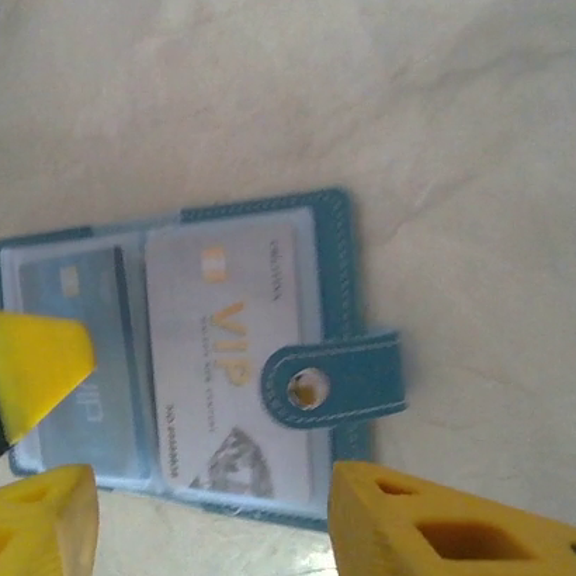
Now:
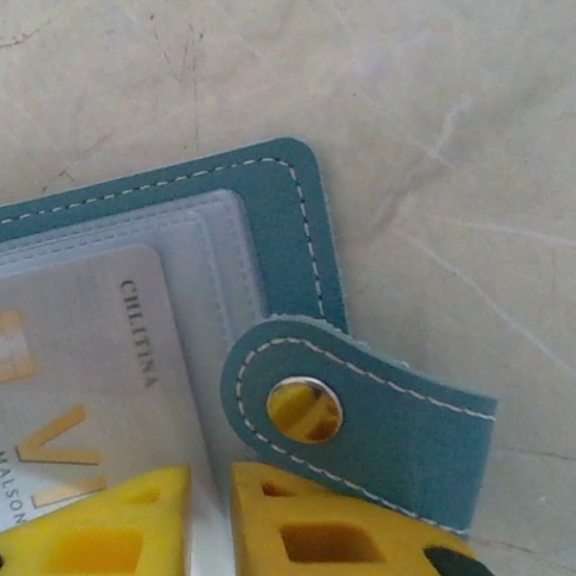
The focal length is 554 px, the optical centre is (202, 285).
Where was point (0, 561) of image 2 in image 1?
on the gripper
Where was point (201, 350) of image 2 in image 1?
[289, 291]
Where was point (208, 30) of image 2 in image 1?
[316, 133]
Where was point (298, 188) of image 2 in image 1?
[350, 214]
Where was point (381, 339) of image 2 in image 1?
[385, 296]
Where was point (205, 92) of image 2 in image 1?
[310, 162]
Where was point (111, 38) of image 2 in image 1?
[267, 132]
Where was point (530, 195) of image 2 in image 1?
[463, 227]
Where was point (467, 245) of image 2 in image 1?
[431, 249]
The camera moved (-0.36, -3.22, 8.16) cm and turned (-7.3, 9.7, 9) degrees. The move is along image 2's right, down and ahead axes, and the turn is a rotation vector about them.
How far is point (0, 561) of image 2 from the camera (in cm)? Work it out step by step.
In image 1: it moves with the camera, so can't triangulate
Depth by eye ≈ 6.2 cm
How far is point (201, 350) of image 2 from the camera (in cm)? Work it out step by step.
In image 1: (289, 291)
Lens distortion: small
Without the rotation = (289, 291) rotated by (7.3, -9.7, -9) degrees = (189, 214)
Shift in y = 214 - 350 = -136 px
Pixels from centre = 214 - 285 = -71 px
Depth = (focal length * move down - pixels from centre * move ahead) / shift = (554 * (-3.22) - (-71) * 8.16) / (-136) = (-1783.88 - (-579.36)) / (-136) = -1204.52 / (-136) = 8.9 cm
